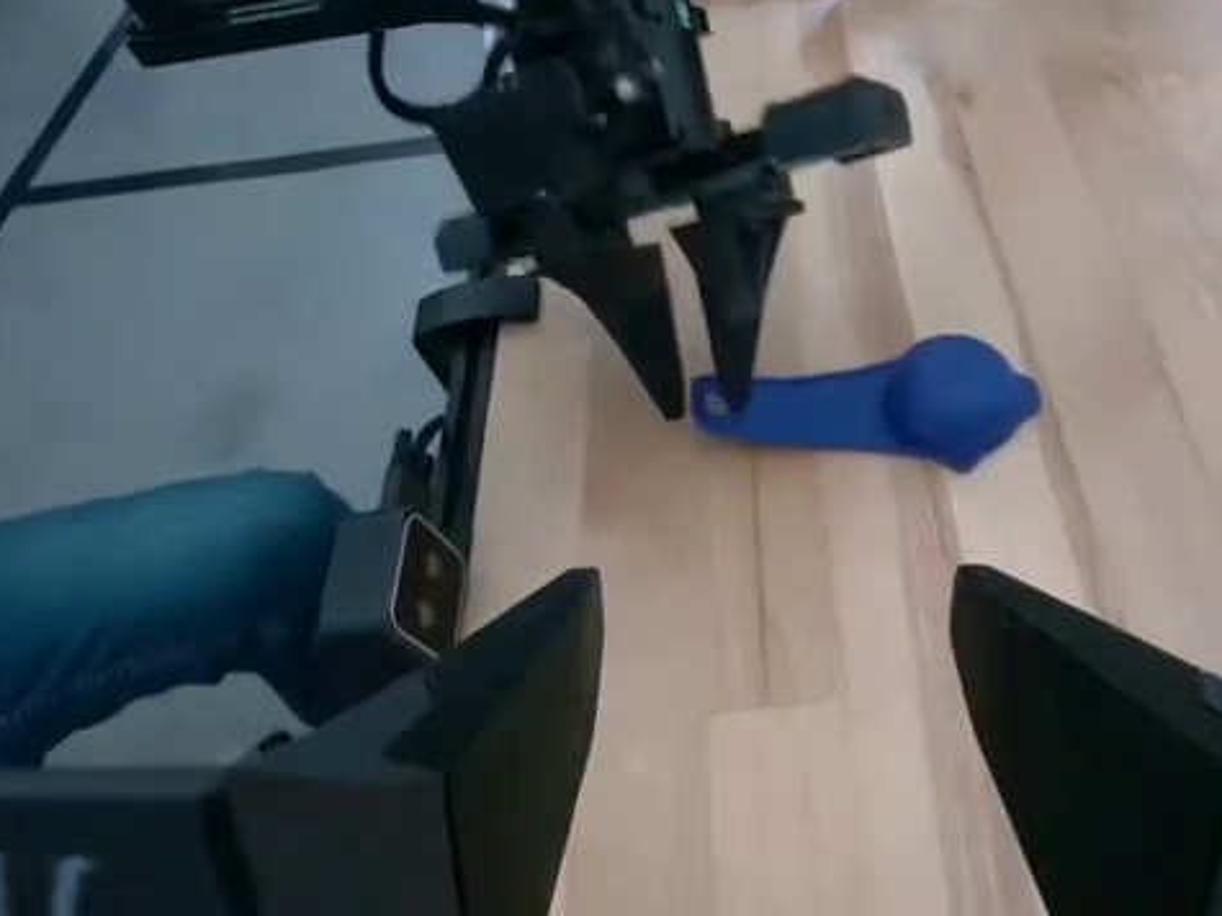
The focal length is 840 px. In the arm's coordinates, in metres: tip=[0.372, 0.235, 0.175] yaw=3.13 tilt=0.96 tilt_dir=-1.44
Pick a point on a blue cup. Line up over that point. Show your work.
Blue cup: pixel (881, 405)
Going straight down, the gripper lands at: (844, 829)
Gap right in the image ~ 0.028 m
Gap up in the image ~ 0.153 m
Image right, in the arm's axes = (cos(yaw), sin(yaw)) = (cos(3.13), sin(3.13)) = (-1.000, 0.012)
Image up, in the arm's axes = (-sin(yaw), cos(yaw)) = (-0.012, -1.000)
Move = gap right * image right + gap up * image up = 0.028 * (-1.000, 0.012) + 0.153 * (-0.012, -1.000) = (-0.030, -0.153) m
Goal = tip + move = (0.372, 0.235) + (-0.030, -0.153) = (0.342, 0.082) m
Distance to move = sqrt((-0.030)**2 + (-0.153)**2) = 0.156 m
Lined up before the move (within 0.02 m)? 0.156 >= 0.02, so no
